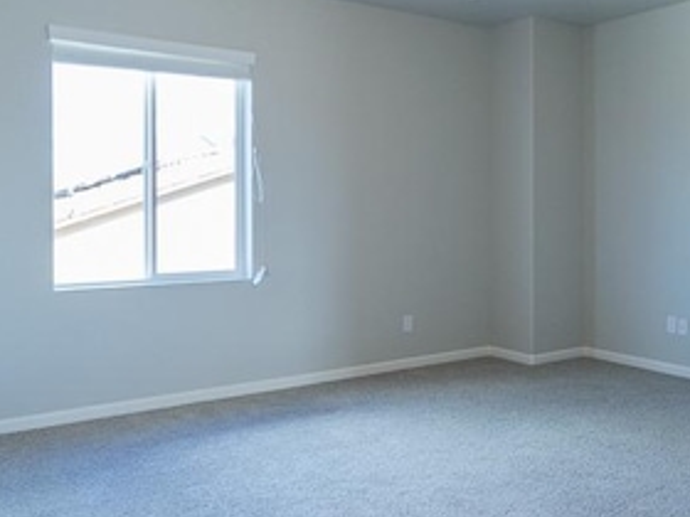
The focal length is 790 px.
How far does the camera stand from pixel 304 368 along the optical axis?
17.9 ft

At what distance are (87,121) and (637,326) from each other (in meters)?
4.02

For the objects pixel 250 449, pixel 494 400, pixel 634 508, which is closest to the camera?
pixel 634 508

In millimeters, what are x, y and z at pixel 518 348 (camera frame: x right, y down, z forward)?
(1364, 700, 6079)

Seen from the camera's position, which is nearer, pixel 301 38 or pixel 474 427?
pixel 474 427

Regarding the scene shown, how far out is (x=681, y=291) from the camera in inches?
214

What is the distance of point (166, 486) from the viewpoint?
11.7ft

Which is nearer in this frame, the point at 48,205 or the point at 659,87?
the point at 48,205

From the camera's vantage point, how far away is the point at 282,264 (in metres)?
5.33

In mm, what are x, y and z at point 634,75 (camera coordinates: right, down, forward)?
(2173, -1374, 5736)

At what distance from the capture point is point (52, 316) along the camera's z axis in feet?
15.0

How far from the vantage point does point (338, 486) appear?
3492 millimetres

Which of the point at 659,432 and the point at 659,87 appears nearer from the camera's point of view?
the point at 659,432

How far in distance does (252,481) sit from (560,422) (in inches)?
71.3

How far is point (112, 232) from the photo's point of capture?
4.84 meters

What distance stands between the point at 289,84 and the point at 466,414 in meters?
2.43

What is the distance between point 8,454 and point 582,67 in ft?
15.6

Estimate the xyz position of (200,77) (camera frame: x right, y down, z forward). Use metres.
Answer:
(-0.87, -1.12, 5.04)

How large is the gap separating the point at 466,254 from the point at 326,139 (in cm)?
151

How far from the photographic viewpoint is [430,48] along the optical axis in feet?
19.5

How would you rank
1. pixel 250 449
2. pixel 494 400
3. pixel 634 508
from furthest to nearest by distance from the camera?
pixel 494 400
pixel 250 449
pixel 634 508

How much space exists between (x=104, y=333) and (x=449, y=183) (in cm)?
275

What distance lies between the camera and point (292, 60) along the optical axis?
17.4ft
